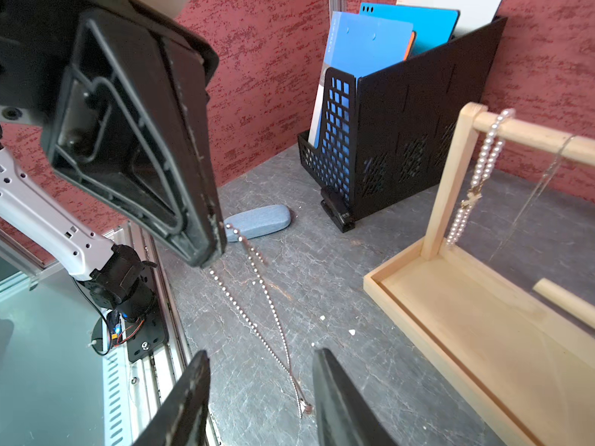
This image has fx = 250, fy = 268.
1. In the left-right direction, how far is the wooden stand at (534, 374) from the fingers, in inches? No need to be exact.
right: 13
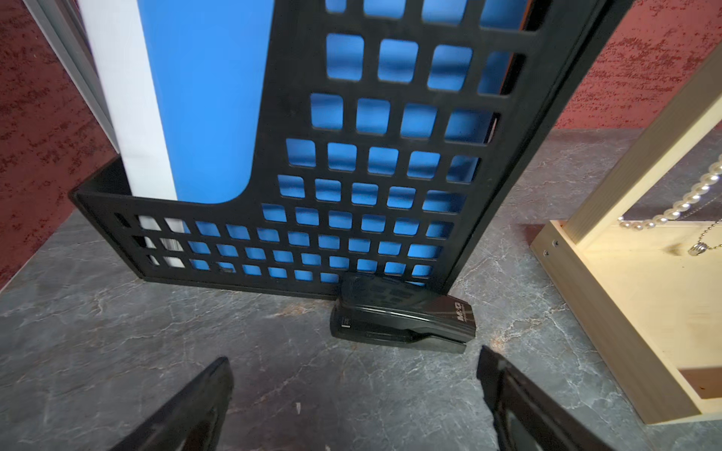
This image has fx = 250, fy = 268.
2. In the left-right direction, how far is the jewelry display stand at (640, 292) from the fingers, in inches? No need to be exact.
right: 11
